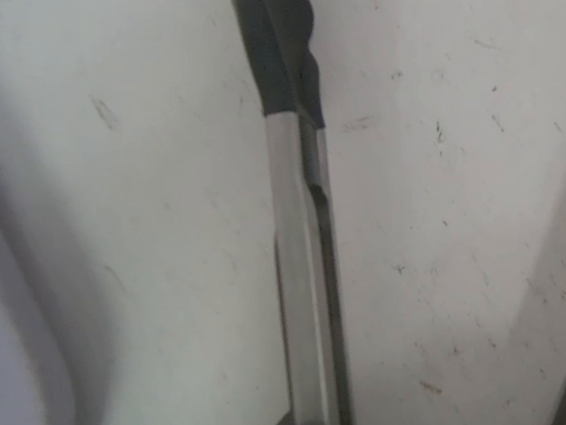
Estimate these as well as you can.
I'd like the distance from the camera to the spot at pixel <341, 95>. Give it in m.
0.110

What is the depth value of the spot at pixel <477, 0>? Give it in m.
0.100

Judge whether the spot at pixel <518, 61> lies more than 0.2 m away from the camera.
No

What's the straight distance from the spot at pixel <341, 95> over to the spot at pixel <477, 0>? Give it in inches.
1.7

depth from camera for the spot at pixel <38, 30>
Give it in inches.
5.5

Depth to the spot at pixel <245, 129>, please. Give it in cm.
11.7

